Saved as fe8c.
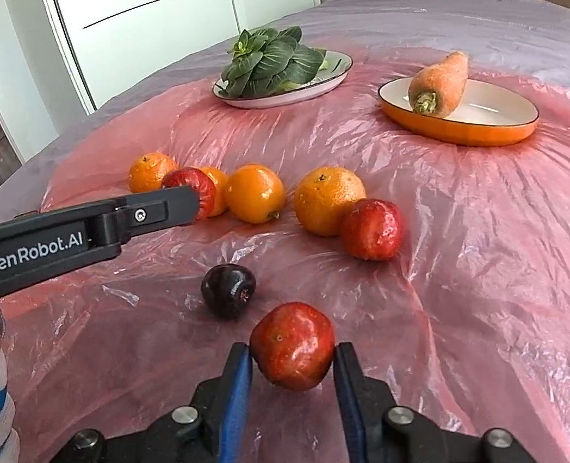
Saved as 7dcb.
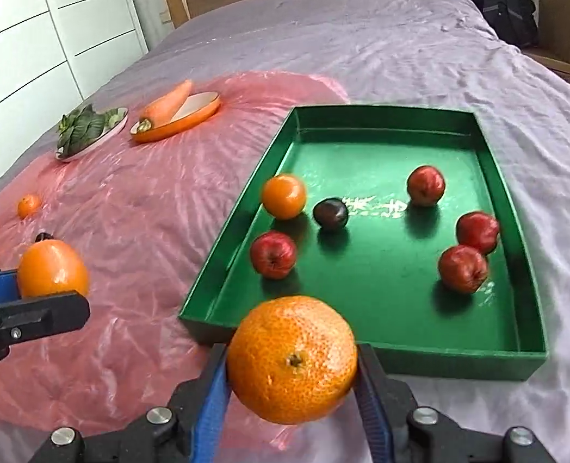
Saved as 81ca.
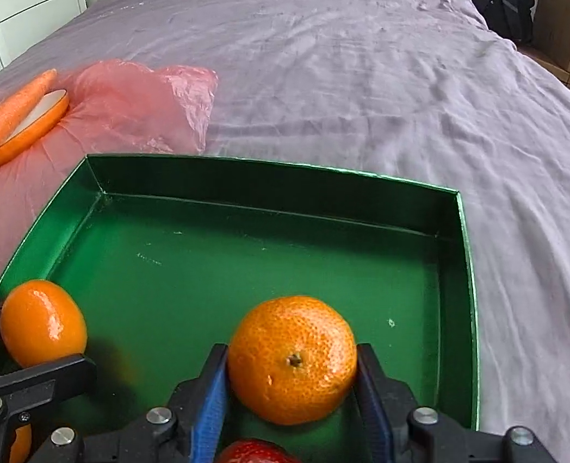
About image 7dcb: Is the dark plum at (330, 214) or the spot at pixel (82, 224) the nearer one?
dark plum at (330, 214)
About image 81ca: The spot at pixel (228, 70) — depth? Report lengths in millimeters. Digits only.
338
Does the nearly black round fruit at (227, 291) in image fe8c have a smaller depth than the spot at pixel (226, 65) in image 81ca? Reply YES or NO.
YES
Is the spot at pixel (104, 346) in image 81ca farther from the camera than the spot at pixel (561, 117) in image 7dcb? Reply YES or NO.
NO
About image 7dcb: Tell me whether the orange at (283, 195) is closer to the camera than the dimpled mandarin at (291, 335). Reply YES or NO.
NO
